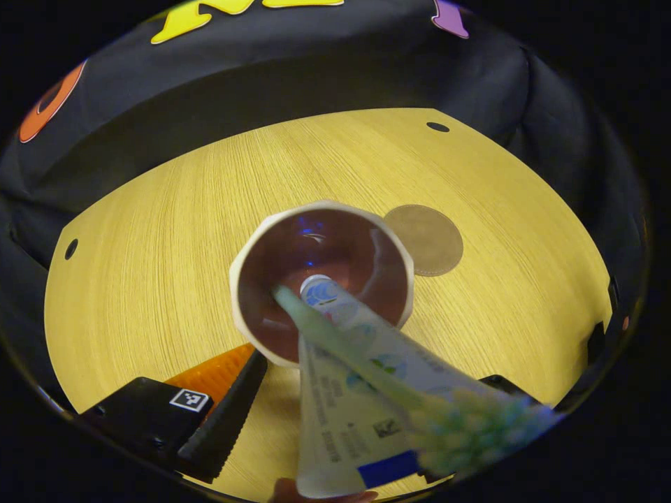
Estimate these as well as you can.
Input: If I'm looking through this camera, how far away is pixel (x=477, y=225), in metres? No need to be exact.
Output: 0.24
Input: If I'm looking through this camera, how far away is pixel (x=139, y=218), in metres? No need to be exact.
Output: 0.25
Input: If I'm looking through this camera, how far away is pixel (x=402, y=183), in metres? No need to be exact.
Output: 0.27
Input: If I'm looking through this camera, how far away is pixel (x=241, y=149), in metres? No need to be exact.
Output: 0.33
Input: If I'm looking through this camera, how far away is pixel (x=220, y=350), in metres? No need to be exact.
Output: 0.16
